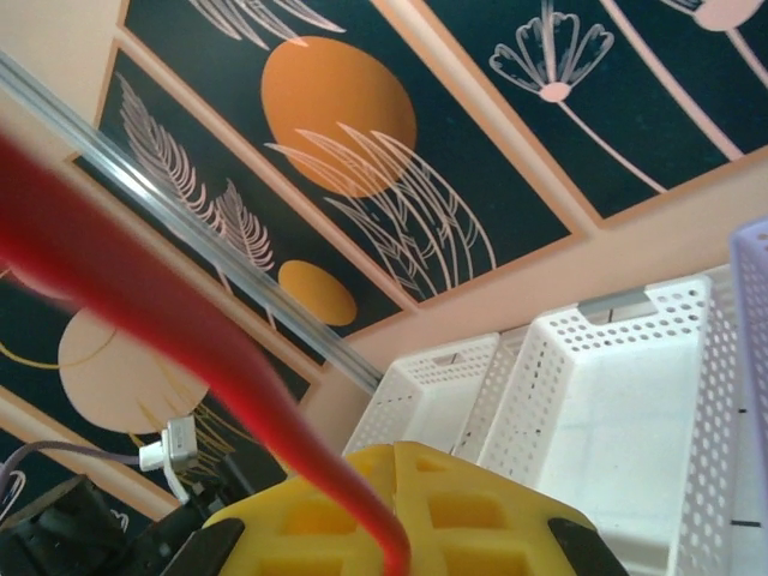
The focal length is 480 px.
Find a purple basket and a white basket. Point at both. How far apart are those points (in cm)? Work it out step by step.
Purple basket: pixel (750, 239), depth ≈ 43.8 cm
White basket: pixel (612, 420), depth ≈ 50.2 cm
Difference in the image plane ≈ 21.1 cm
Depth difference = 50.2 − 43.8 = 6.4 cm
Straight-line distance = √(difference in the image plane² + depth difference²) = √(21.1² + 6.4²) = 22.0 cm
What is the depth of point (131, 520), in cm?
73.3
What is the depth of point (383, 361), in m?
1.02
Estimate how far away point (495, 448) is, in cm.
50.4
